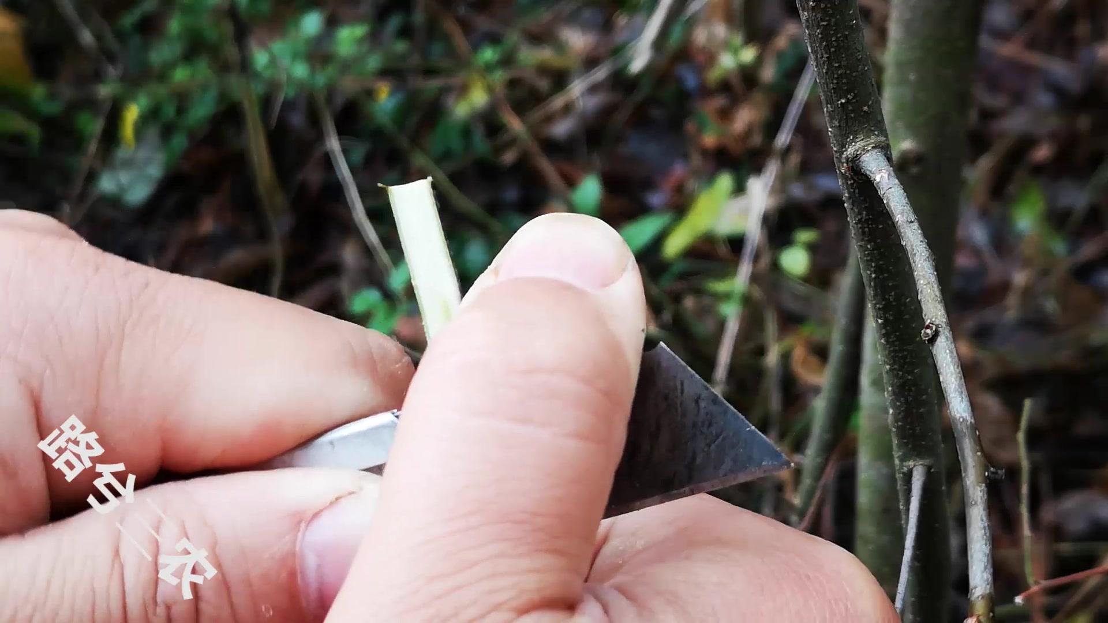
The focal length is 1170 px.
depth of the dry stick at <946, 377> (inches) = 9
